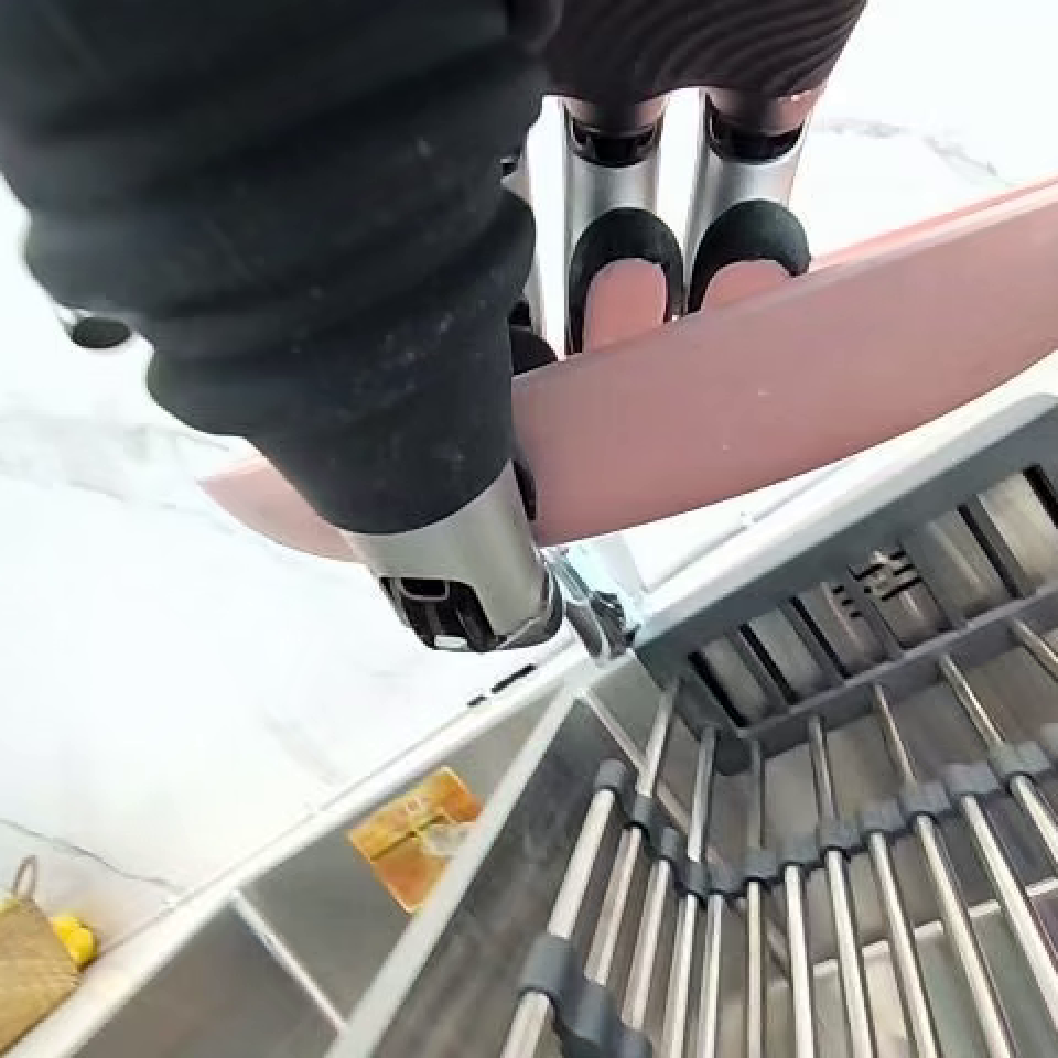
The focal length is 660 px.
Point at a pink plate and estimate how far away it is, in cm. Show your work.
Location: (834, 375)
Endpoints: (828, 258), (895, 436)
Apparent span = sqrt((895 - 828)^2 + (436 - 258)^2) = 190 px
True span ≈ 2.5 cm
Distance from the camera = focal length * true span / apparent span = 660 * 2.5 / 190 = 8.7 cm
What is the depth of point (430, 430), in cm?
7.0
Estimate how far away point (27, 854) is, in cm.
64.4
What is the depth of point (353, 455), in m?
0.07
